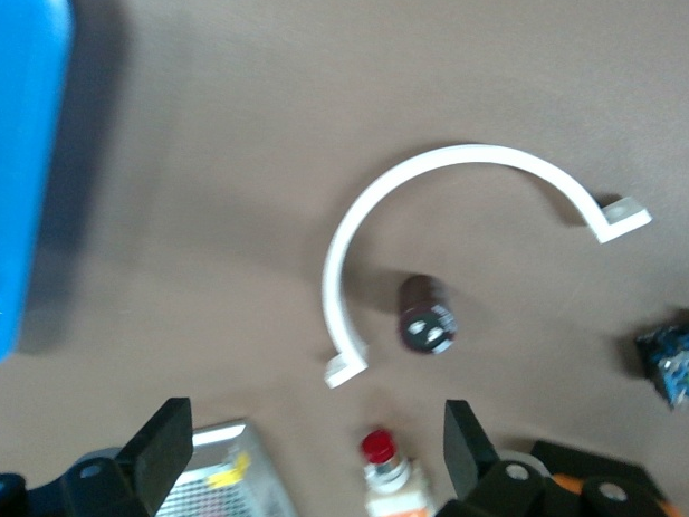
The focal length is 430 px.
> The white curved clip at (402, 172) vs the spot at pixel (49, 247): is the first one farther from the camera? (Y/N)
N
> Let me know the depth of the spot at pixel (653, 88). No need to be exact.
22cm
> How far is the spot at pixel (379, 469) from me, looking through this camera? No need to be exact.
28cm
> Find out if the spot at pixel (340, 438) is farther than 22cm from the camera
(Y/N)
Y
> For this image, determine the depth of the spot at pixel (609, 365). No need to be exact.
27cm
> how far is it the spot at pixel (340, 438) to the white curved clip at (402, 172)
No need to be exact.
19cm
